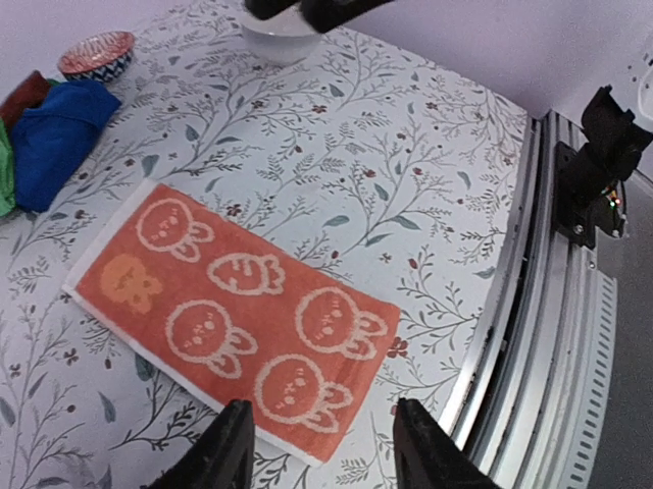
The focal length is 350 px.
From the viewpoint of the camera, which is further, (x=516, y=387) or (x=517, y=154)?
(x=517, y=154)

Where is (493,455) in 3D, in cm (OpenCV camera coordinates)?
(13.3, 17.0, 21.4)

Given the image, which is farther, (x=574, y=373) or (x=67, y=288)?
(x=574, y=373)

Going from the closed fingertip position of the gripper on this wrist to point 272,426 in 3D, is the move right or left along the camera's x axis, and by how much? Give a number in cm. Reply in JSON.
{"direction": "left", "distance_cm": 3.4}

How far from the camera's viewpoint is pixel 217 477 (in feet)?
0.188

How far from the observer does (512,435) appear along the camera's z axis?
22.4cm

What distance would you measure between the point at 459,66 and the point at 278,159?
0.422m

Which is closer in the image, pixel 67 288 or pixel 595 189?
pixel 67 288

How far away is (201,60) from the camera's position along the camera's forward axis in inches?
17.46

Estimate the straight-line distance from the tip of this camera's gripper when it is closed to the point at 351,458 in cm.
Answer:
15.5

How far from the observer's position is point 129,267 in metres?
0.248

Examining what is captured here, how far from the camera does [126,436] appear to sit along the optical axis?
0.634 feet

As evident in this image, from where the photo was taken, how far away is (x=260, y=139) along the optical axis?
0.362 metres

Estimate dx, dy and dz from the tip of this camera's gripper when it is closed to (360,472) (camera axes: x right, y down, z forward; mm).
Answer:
(26, 110, 111)

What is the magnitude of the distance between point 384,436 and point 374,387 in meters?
0.038

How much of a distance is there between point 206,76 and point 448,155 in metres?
0.332

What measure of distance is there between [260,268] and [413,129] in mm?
265

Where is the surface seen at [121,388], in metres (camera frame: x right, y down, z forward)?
(-0.149, 0.110, 0.211)

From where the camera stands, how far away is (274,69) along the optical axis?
1.454 feet

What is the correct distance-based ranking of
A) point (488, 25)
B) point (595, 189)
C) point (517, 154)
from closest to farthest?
1. point (595, 189)
2. point (517, 154)
3. point (488, 25)

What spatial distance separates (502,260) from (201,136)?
1.126 ft

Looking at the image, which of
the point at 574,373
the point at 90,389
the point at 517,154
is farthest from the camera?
the point at 517,154

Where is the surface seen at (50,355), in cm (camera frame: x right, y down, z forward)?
(-22.1, 9.3, 21.1)

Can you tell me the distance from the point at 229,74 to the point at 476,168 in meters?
0.345

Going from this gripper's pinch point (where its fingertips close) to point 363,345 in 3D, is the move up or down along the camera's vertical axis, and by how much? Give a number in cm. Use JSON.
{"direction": "down", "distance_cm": 2.4}

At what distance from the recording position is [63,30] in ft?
1.279

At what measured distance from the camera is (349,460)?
8.21 inches
